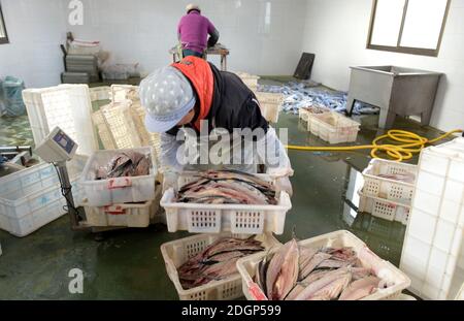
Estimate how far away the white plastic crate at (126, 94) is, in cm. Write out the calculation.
Endpoints: (110, 93), (138, 93)
Physical size ≈ 30.7 cm
Apparent size = 138 - 110 = 28 px
Focal length ≈ 320 px
Distance = focal length * physical size / apparent size = 320 * 30.7 / 28 = 350.9 cm
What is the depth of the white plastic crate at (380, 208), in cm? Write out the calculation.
Endpoints: (359, 201), (408, 216)
Physical size ≈ 39.0 cm
Apparent size = sqrt((408 - 359)^2 + (216 - 201)^2) = 51 px
Distance = focal length * physical size / apparent size = 320 * 39.0 / 51 = 244.7 cm
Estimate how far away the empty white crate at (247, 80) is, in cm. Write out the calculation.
Endpoints: (236, 73), (259, 79)
Physical size ≈ 35.4 cm
Apparent size = sqrt((259 - 236)^2 + (79 - 73)^2) = 24 px
Distance = focal length * physical size / apparent size = 320 * 35.4 / 24 = 472.0 cm
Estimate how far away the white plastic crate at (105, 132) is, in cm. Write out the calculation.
Endpoints: (94, 111), (111, 149)
Physical size ≈ 40.6 cm
Apparent size = sqrt((111 - 94)^2 + (149 - 111)^2) = 42 px
Distance = focal length * physical size / apparent size = 320 * 40.6 / 42 = 309.3 cm
